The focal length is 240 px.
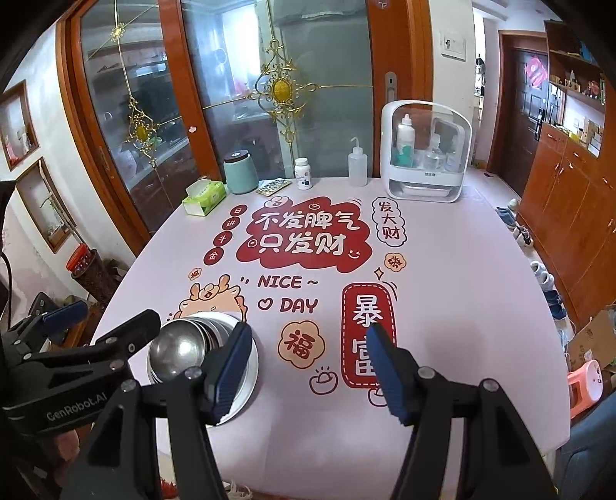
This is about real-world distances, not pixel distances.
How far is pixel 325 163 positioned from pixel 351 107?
0.773 feet

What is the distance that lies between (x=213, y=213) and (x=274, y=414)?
24.78 inches

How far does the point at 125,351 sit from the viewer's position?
0.289ft

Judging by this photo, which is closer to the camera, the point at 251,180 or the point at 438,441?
the point at 438,441

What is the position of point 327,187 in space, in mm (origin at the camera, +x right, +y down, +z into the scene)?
(59, -254, 746)

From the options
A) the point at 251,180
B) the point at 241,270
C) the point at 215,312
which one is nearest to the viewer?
the point at 215,312

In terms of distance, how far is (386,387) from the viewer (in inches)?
3.51

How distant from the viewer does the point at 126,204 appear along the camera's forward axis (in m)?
1.034

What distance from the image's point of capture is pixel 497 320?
1.162 feet

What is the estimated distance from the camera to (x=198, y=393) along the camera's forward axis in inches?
2.91

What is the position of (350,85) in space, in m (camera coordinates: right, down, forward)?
(0.130, -0.571, 0.579)

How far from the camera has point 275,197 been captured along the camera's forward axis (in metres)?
0.737

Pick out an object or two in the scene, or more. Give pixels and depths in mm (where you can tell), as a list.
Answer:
- plate (246, 379)
- bowls (178, 348): 308 mm

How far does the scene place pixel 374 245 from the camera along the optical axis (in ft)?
1.755

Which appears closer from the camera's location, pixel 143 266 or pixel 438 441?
pixel 438 441

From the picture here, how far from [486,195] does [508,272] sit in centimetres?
228.2

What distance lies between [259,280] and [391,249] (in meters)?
0.308

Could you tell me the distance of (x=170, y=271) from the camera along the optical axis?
0.550 metres
